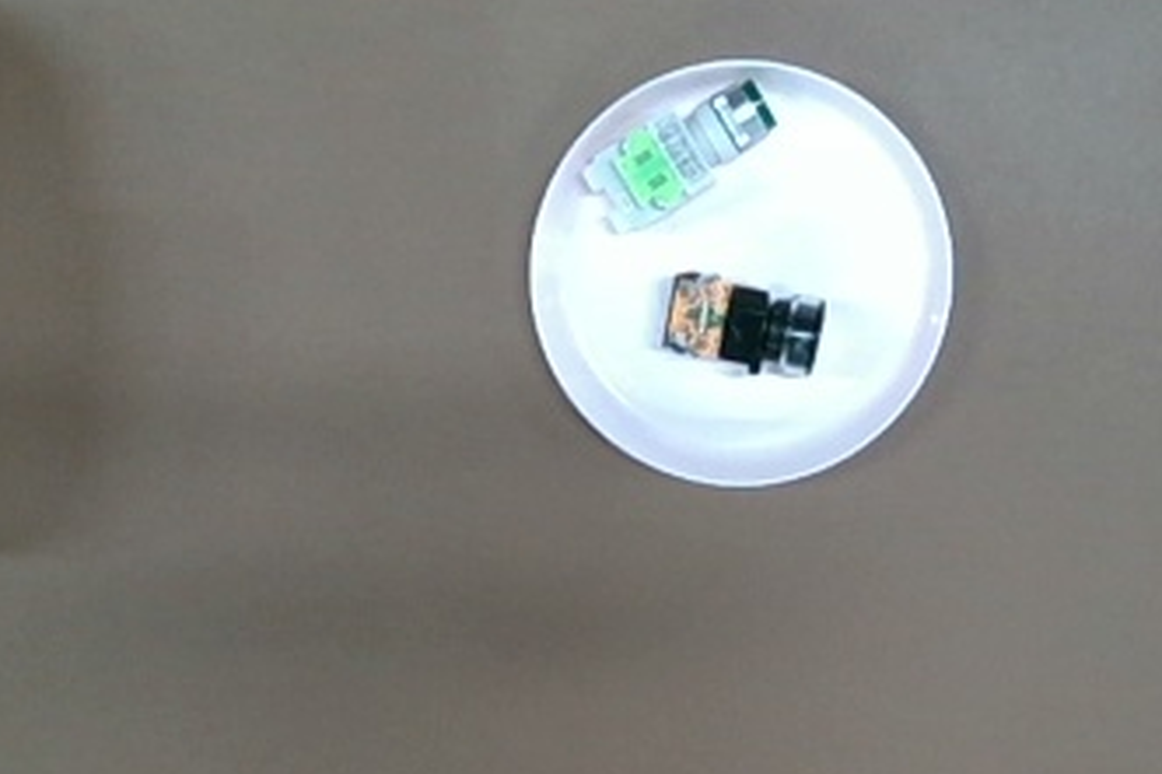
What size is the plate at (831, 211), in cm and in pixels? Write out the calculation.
Physical size ≈ 18.5 cm
Edges: (740, 61), (740, 485)
Size in pixels = 485 - 61 = 424 px
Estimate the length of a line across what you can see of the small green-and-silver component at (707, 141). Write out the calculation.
Physical size ≈ 7.9 cm
Edges: (607, 197), (769, 108)
Size in pixels = √((769 - 607)² + (197 - 108)²) = 185 px
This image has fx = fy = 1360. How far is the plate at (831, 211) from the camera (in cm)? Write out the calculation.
Distance from the camera = focal length × physical size / size in pixels = 1360 × 18.5 / 424 = 59.3 cm
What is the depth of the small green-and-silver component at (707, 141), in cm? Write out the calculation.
Distance from the camera = focal length × physical size / size in pixels = 1360 × 7.9 / 185 = 58.1 cm
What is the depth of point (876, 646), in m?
0.634
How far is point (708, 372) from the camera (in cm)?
61.3
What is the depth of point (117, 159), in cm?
61.6
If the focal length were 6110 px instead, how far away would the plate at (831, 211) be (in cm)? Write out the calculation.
Distance from the camera = focal length × physical size / size in pixels = 6110 × 18.5 / 424 = 266.6 cm
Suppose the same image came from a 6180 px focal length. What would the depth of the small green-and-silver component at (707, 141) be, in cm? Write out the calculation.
Distance from the camera = focal length × physical size / size in pixels = 6180 × 7.9 / 185 = 263.9 cm
